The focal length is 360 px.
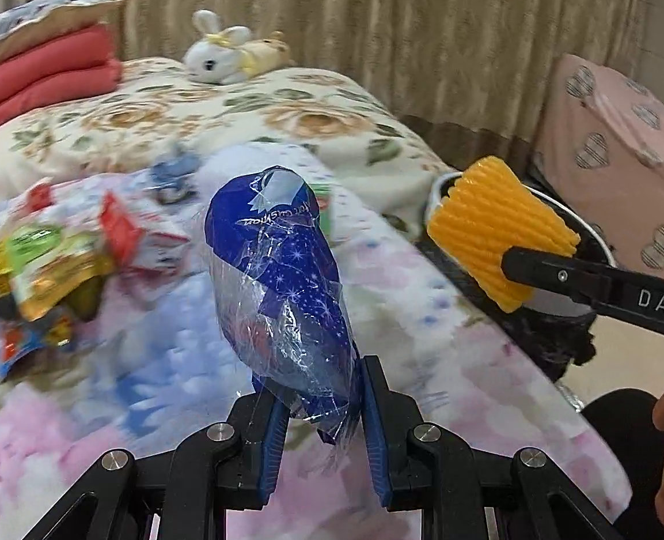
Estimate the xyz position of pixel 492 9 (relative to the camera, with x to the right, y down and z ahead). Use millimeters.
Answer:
(783, -1253, 1240)

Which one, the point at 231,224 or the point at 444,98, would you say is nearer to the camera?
the point at 231,224

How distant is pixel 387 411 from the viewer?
0.086 m

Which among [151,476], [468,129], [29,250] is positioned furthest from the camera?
[468,129]

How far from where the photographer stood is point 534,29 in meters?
1.260

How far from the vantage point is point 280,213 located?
12.4 centimetres

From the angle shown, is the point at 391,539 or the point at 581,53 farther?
the point at 581,53

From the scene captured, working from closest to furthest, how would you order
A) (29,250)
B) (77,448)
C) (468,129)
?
(77,448)
(29,250)
(468,129)

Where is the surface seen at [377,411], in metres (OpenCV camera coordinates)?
(0.012, 0.037, 0.087)

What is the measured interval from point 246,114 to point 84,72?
52.2 cm

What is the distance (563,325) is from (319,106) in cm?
49.9

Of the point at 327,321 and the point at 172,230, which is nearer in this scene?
the point at 327,321

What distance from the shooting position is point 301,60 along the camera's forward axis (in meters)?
1.403

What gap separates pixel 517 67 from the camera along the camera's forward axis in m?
1.409

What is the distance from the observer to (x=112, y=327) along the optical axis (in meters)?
0.203

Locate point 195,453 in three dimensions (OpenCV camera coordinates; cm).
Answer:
(-3.0, 4.0, 6.6)

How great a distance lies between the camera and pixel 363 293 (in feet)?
0.828

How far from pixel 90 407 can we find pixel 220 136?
44.1 cm

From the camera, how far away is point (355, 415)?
100 mm

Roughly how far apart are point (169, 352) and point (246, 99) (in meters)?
0.534

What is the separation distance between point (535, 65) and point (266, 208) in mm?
1974

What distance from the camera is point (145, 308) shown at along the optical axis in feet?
0.724

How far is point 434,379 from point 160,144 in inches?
19.72
